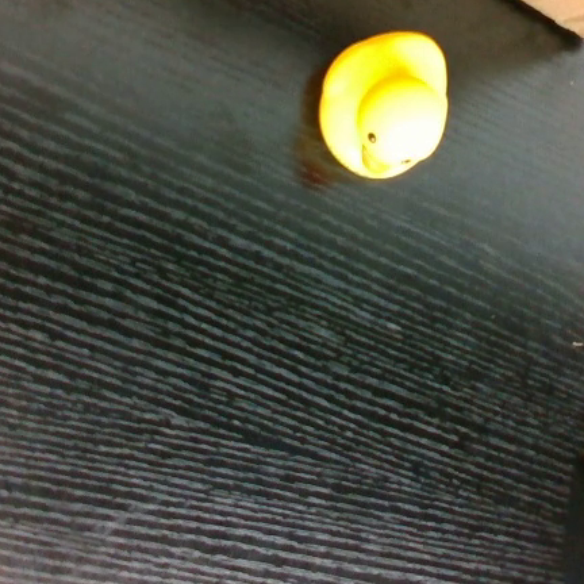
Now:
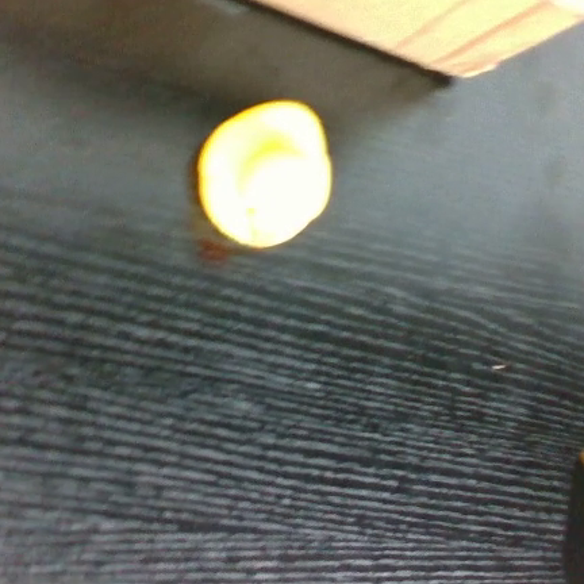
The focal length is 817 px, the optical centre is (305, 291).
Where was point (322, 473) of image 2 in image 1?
[387, 414]
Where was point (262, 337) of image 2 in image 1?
[353, 269]
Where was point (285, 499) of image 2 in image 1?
[348, 432]
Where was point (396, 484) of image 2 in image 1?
[457, 439]
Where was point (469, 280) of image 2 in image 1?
[563, 251]
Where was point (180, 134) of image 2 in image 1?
[306, 49]
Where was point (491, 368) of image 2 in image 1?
[569, 344]
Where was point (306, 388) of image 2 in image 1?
[386, 328]
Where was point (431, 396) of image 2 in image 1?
[506, 360]
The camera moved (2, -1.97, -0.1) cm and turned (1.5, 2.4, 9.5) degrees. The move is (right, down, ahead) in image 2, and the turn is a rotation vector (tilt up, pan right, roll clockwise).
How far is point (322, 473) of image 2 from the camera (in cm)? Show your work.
Same point in image 1: (387, 414)
Lens distortion: small
Without the rotation = (387, 414) rotated by (-1.5, -2.4, -9.5) degrees = (374, 423)
Disparity in x = 374 - 322 = 52 px
Pixels from centre = 374 - 305 = 69 px
Depth = (focal length · move right - pixels from centre · move ahead) / disparity = (817 · 2 - 69 · (-0.1)) / 52 = (1634 - (-6.9)) / 52 = 1640.9 / 52 = 31.6 cm
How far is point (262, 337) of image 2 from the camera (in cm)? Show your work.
Same point in image 1: (353, 269)
Lens distortion: small
Without the rotation = (353, 269) rotated by (-1.5, -2.4, -9.5) degrees = (316, 286)
Disparity in x = 316 - 262 = 54 px
Pixels from centre = 316 - 305 = 11 px
Depth = (focal length · move right - pixels from centre · move ahead) / disparity = (817 · 2 - 11 · (-0.1)) / 54 = (1634 - (-1.1)) / 54 = 1635.1 / 54 = 30.3 cm
